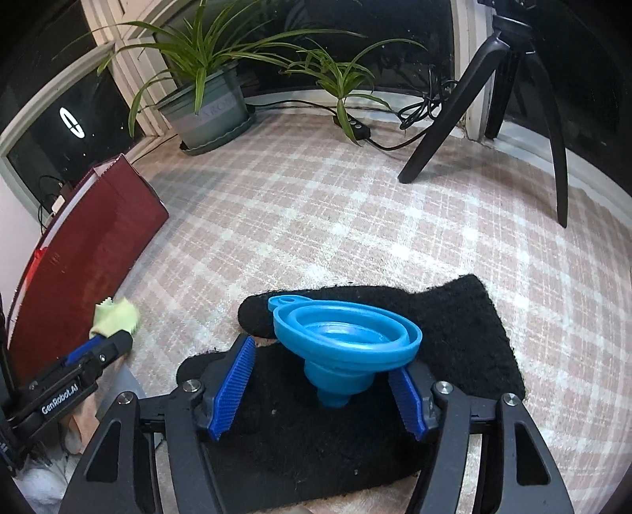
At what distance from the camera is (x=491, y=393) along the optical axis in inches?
3.29

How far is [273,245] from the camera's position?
0.187 m

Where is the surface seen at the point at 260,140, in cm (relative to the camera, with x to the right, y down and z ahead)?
(-8.0, -18.9, 29.9)

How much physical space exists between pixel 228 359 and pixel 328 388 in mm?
44

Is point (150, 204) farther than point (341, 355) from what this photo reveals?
Yes

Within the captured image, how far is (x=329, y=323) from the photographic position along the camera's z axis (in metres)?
0.109

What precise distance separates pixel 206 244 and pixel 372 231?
145 millimetres

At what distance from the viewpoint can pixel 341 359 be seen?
0.078 meters

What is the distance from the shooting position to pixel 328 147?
250 millimetres

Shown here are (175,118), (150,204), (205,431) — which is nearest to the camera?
(205,431)

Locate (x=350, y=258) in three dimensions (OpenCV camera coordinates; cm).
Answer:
(2.2, -1.1, 16.6)

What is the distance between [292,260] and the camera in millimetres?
176

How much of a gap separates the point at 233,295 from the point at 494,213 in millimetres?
220

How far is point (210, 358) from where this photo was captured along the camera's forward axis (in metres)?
0.133

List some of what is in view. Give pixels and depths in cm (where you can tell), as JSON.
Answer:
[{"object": "blue collapsible funnel", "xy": [343, 339]}, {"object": "fuzzy black glove", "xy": [454, 336], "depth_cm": 10.3}, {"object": "potted plant", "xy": [205, 99]}, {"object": "plaid rug", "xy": [355, 221], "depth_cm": 18.3}]

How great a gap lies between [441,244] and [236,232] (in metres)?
0.167

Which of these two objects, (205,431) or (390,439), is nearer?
(205,431)

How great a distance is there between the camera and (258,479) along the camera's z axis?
0.297 ft
